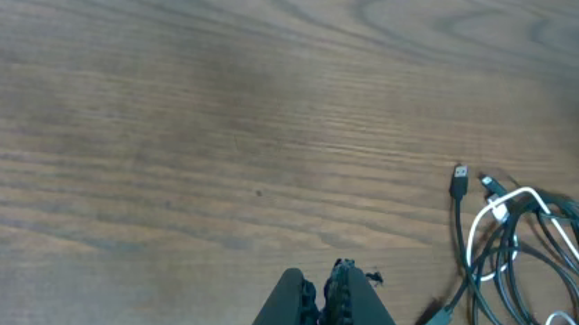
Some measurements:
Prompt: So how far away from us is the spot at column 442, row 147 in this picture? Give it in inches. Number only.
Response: 17.3

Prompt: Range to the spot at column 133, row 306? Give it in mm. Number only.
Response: 326

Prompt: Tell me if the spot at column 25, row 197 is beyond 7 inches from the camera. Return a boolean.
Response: True

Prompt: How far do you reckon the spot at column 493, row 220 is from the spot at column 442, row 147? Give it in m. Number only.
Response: 0.087

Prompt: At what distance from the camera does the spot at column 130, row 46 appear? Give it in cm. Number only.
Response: 38.2

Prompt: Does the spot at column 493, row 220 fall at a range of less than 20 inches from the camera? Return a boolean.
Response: True

